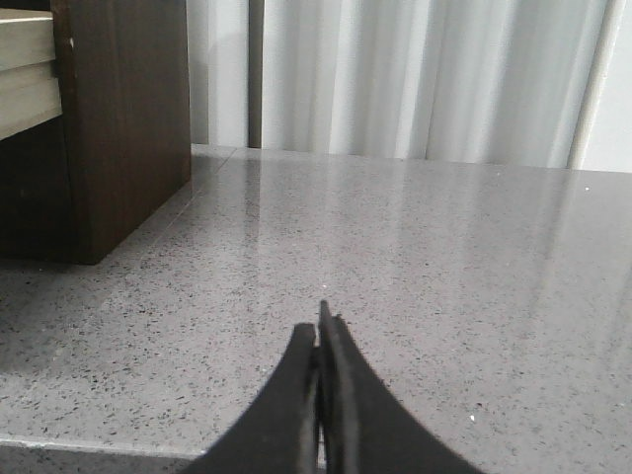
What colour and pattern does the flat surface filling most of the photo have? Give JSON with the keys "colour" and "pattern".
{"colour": "grey", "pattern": "speckled"}

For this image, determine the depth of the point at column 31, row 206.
358 mm.

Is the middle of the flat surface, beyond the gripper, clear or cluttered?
Clear, with nothing on it

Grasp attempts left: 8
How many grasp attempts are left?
8 grasp attempts

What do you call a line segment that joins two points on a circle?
A line segment joining two points on a circle is called a chord.

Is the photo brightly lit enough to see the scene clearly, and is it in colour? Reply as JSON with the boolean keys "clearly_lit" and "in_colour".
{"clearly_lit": true, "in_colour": true}

